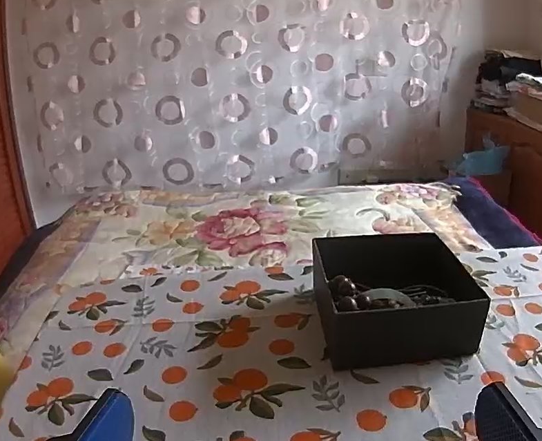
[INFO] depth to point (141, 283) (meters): 0.5
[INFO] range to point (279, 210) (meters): 1.3
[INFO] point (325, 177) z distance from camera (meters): 2.3
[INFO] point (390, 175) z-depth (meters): 2.2
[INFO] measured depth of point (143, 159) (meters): 2.1
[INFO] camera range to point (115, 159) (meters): 2.1
